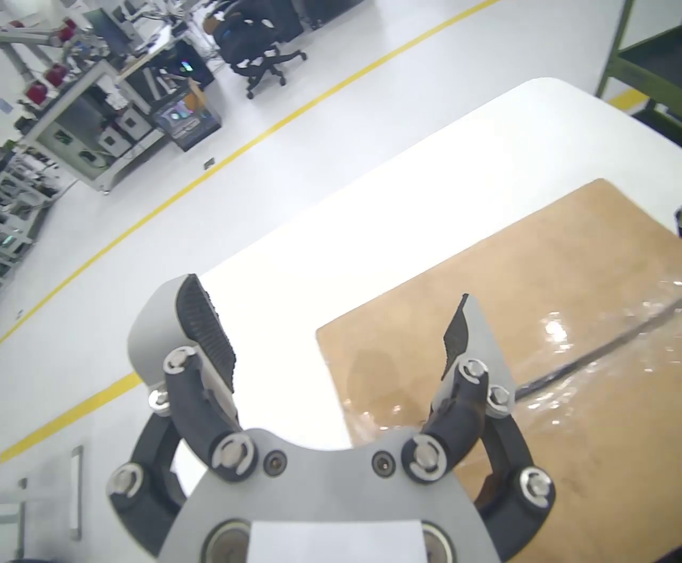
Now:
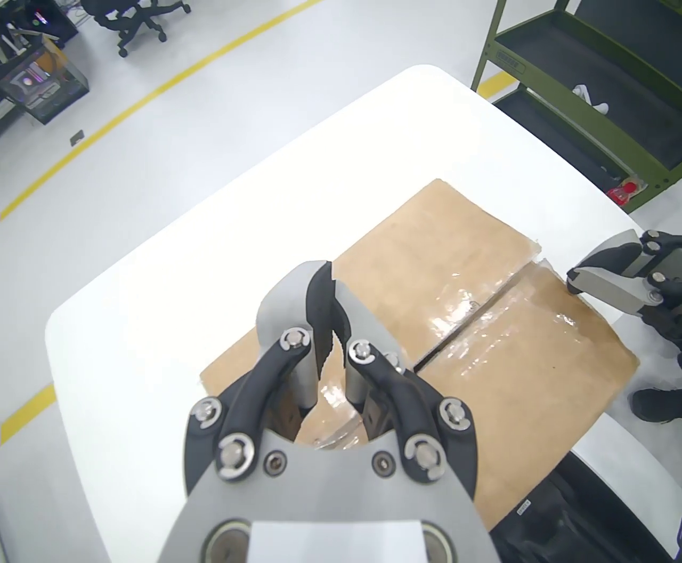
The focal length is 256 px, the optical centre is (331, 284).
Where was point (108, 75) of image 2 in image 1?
[237, 114]
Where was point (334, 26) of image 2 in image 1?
[439, 59]
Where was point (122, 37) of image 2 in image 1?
[250, 82]
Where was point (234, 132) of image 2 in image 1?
[337, 158]
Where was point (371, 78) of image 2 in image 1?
[476, 103]
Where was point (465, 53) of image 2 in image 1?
[583, 73]
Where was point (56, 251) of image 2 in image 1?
[183, 251]
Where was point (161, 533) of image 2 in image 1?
hidden
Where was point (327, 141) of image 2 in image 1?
[439, 151]
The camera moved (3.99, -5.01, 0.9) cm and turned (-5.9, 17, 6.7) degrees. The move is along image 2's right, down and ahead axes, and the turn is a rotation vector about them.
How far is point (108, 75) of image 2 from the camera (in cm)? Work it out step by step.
Same point in image 1: (237, 114)
Lens distortion: too large to triangulate
Estimated depth ≈ 183.5 cm
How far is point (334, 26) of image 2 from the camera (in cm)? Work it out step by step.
Same point in image 1: (439, 59)
Lens distortion: too large to triangulate
Estimated depth ≈ 159.8 cm
